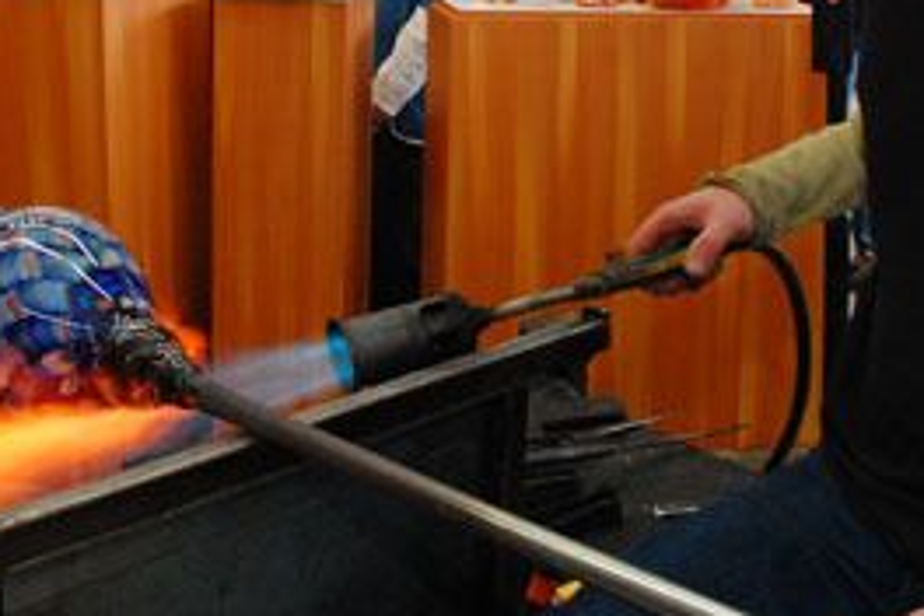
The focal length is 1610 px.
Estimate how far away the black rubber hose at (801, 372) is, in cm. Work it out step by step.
Opposite edges: (762, 243), (777, 469)
Physical size ≈ 29.8 cm
Apparent size = √((777 - 762)² + (469 - 243)²) = 226 px
Distance from the camera = focal length × physical size / apparent size = 1610 × 29.8 / 226 = 212.3 cm
